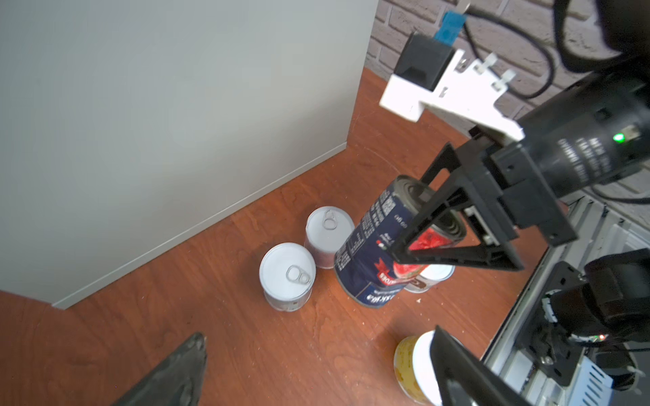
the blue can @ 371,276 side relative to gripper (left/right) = right
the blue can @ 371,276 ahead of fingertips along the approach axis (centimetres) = 10.2
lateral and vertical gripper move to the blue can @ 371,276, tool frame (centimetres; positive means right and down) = 5.0, 5.8
